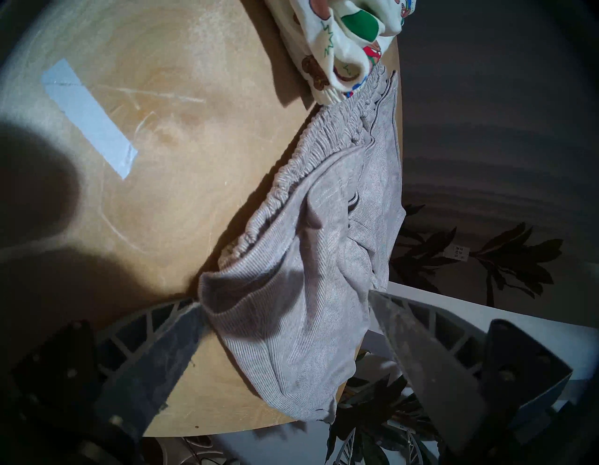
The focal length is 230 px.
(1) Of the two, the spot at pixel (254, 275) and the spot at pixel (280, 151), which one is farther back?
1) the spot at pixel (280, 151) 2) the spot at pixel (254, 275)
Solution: 1
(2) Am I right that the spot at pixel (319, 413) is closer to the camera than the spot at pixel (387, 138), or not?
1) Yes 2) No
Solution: 1
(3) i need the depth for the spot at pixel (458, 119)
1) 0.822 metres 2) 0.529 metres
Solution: 1
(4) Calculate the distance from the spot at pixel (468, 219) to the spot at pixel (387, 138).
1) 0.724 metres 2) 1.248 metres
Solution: 2
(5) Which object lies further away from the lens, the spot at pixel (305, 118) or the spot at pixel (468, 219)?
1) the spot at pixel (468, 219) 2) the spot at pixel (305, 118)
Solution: 1
